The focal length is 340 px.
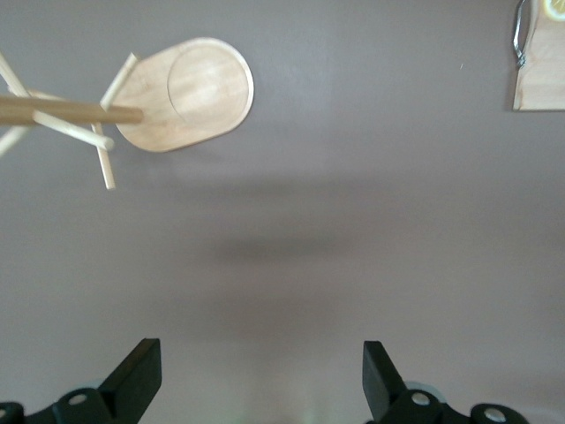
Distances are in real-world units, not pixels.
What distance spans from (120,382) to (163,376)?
0.619m

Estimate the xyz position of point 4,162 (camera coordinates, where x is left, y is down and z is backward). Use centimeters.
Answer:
(44.4, -8.5, -53.7)

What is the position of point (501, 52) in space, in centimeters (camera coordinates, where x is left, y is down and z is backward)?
(-32.4, -24.4, -50.7)

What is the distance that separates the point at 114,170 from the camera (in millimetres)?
543

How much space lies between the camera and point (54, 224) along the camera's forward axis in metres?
0.566

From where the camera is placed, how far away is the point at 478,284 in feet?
2.006

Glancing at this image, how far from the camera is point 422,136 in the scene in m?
0.538

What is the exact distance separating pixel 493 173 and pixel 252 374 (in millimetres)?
558

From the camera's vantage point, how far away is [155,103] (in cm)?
50.8

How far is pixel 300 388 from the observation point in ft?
2.182

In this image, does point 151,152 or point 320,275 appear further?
point 320,275

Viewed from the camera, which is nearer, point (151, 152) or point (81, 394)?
point (81, 394)

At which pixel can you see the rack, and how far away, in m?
[180, 93], 0.505 m

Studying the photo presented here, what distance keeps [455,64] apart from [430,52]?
0.042m

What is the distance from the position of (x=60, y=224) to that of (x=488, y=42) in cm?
73.2

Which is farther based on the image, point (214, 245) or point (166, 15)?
point (214, 245)

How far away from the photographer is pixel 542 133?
0.541 metres

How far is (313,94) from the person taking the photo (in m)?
0.519
